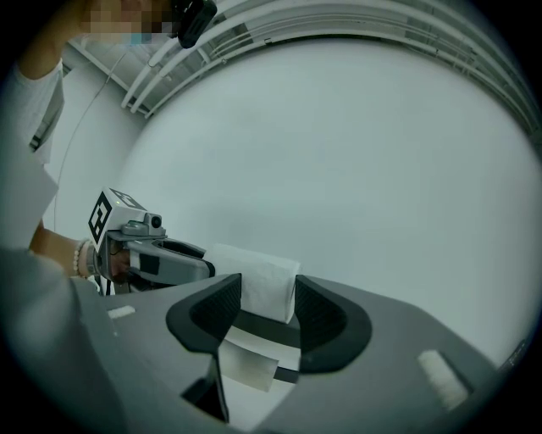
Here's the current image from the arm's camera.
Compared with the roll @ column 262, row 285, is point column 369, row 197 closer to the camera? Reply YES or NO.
NO
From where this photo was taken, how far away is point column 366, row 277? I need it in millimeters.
around 145 mm
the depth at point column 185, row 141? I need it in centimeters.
around 39.7 cm
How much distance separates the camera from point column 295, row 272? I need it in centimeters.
around 10.8 cm
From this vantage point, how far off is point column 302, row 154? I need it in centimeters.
around 22.4 cm
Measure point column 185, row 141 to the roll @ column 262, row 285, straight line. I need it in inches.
around 21.6 in
